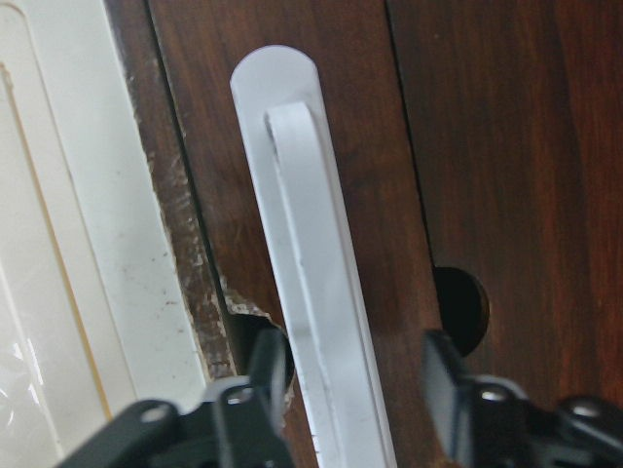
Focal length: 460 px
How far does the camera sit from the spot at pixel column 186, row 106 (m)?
roughly 0.159 m
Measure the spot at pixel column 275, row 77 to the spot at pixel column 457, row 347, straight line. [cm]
roughly 12.5 cm
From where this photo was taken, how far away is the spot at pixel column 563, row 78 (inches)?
roughly 6.7 in
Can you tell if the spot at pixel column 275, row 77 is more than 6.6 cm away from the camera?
yes
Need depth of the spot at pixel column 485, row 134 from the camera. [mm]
roughly 171 mm
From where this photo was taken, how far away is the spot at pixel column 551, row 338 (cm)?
roughly 18.5 cm
